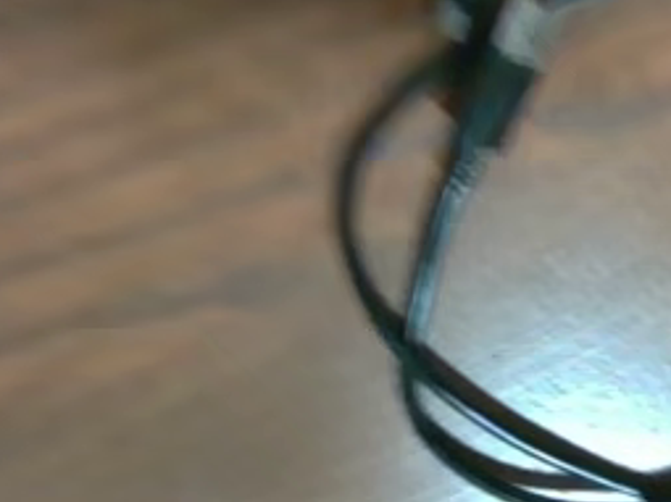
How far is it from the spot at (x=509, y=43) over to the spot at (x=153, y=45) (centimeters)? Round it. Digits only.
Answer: 8
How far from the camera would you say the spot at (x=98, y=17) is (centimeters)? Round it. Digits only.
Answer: 20
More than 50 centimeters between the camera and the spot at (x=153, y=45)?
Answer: nope
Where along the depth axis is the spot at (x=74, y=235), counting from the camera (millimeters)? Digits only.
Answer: 206
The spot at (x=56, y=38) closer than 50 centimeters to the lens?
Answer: yep
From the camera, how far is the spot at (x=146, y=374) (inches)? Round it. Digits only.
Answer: 8
